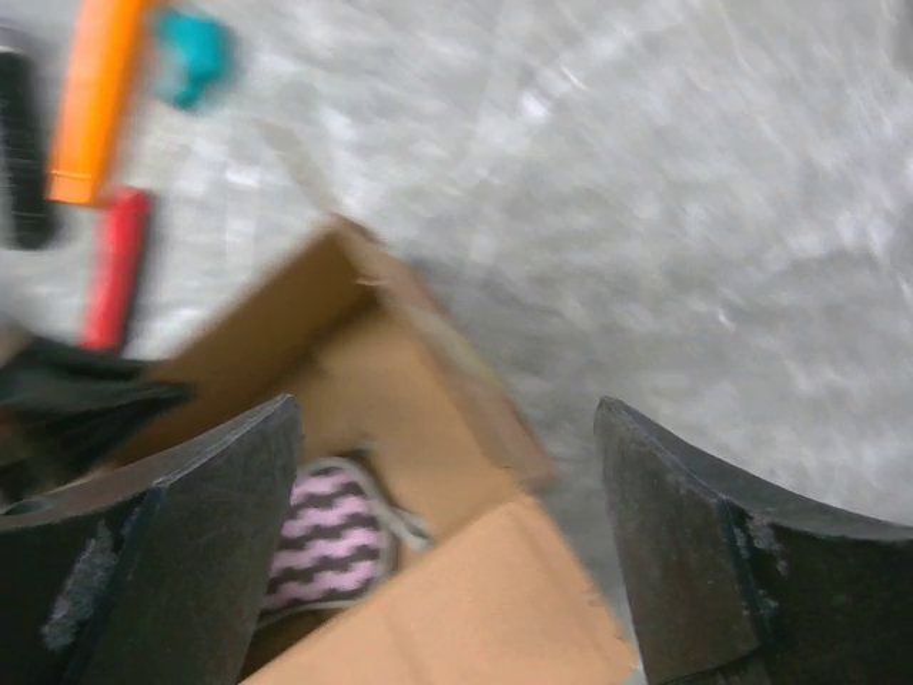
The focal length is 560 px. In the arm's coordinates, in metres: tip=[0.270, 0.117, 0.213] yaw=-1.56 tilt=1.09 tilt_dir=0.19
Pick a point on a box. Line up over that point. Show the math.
Box: at (495, 607)
Spot straight below the gripper: (571, 427)
Offset right in the image: about -0.016 m
Offset up in the image: about -0.076 m
Image right, in the arm's axes = (cos(yaw), sin(yaw)) = (cos(-1.56), sin(-1.56)) = (0.011, -1.000)
Image up, in the arm's axes = (-sin(yaw), cos(yaw)) = (1.000, 0.011)
Move = offset right * image right + offset up * image up = -0.016 * (0.011, -1.000) + (-0.076) * (1.000, 0.011) = (-0.076, 0.015) m
New position = tip + move = (0.270, 0.117) + (-0.076, 0.015) = (0.194, 0.132) m
Length of the move = sqrt((-0.076)^2 + 0.015^2) = 0.077 m
Already lined up (within 0.02 m)? 0.077 >= 0.02, so no
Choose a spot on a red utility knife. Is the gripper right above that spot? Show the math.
Red utility knife: at (129, 214)
Spot straight below the gripper: (571, 427)
Offset right in the image: about -0.339 m
Offset up in the image: about 0.166 m
Image right, in the arm's axes = (cos(yaw), sin(yaw)) = (cos(-1.56), sin(-1.56)) = (0.011, -1.000)
Image up, in the arm's axes = (-sin(yaw), cos(yaw)) = (1.000, 0.011)
Move = offset right * image right + offset up * image up = -0.339 * (0.011, -1.000) + 0.166 * (1.000, 0.011) = (0.162, 0.341) m
New position = tip + move = (0.270, 0.117) + (0.162, 0.341) = (0.432, 0.458) m
Length of the move = sqrt(0.162^2 + 0.341^2) = 0.378 m
Lined up (within 0.02 m)? 0.378 >= 0.02, so no
